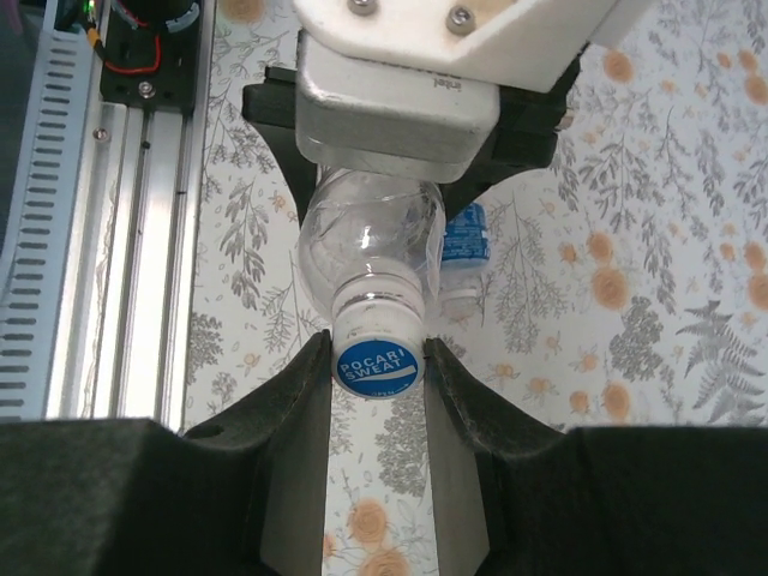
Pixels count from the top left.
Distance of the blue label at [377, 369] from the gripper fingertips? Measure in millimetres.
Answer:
38mm.
